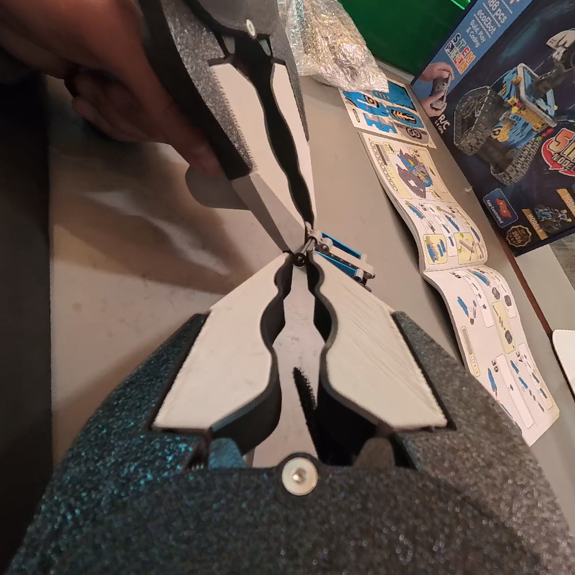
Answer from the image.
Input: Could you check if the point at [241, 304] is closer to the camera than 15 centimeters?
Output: Yes
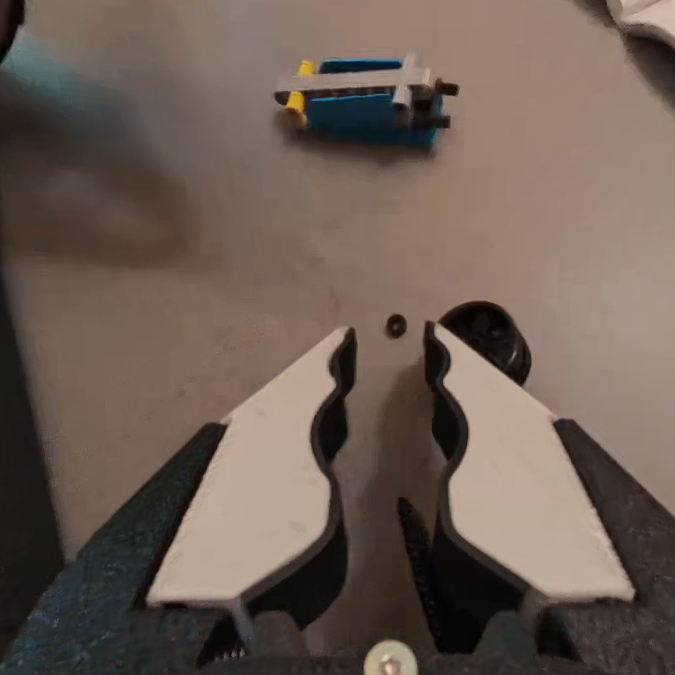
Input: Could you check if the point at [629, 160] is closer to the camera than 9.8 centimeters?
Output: No
